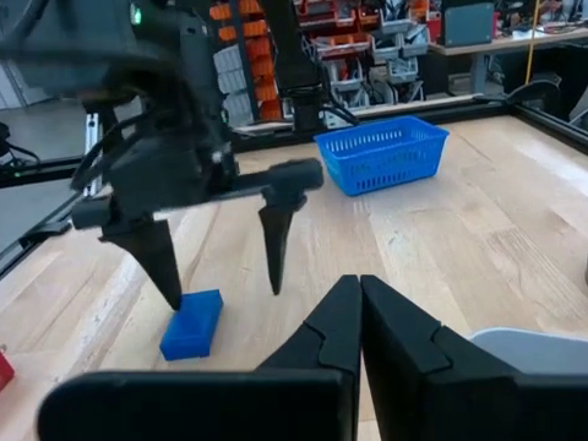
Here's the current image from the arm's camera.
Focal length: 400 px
From where the picture was taken, the spot at (360, 226) is about 436 mm away.
Of the pair the spot at (170, 85) and the spot at (175, 278), the one farther out is the spot at (175, 278).
The photo places the spot at (398, 273) at a depth of 349 mm.
Relative to the camera, the spot at (90, 387) sits at a depth of 35 mm.
Of the spot at (429, 91) and the spot at (97, 325), the one sitting further away is the spot at (429, 91).
